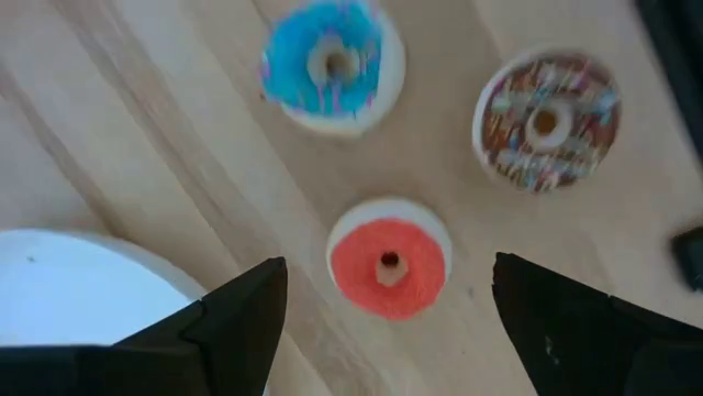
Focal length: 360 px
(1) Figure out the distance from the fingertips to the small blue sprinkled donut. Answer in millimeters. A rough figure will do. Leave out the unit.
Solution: 72
